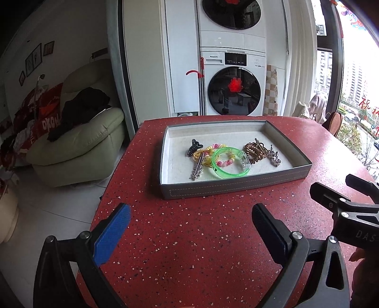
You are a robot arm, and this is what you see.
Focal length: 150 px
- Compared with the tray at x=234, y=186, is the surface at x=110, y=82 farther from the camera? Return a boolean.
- True
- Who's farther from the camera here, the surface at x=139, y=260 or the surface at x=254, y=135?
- The surface at x=254, y=135.
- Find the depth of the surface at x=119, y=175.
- Around 28.3 centimetres.
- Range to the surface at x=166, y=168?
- Around 28.6 centimetres.
